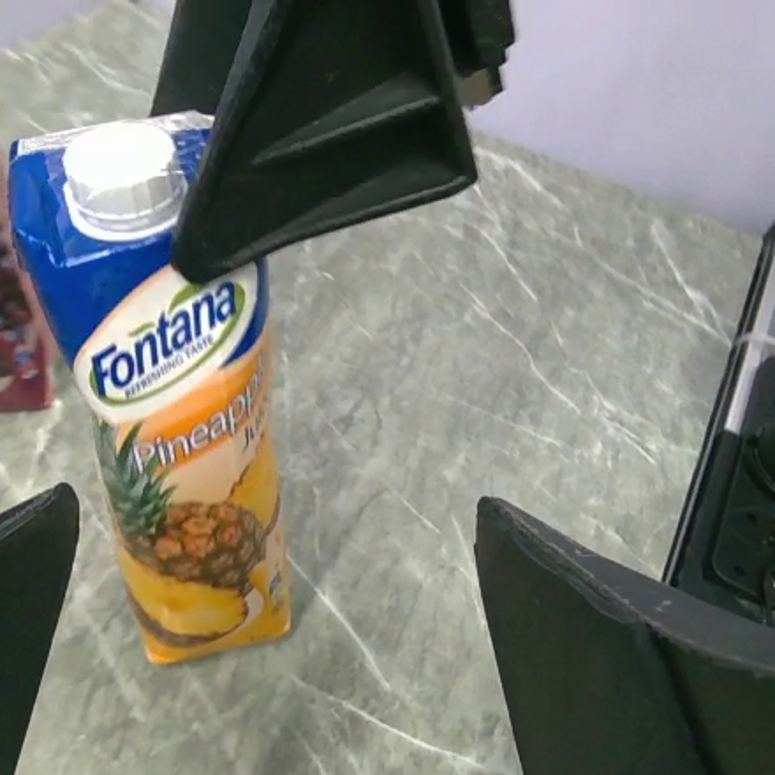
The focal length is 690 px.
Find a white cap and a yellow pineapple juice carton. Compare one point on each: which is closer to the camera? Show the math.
White cap: pixel (125, 184), depth ≈ 16.8 cm
Yellow pineapple juice carton: pixel (166, 353), depth ≈ 19.8 cm
Comparison: 16.8 < 19.8
Closer to the camera: white cap
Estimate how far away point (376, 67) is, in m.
0.156
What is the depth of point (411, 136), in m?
0.168
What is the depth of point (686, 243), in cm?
56.7
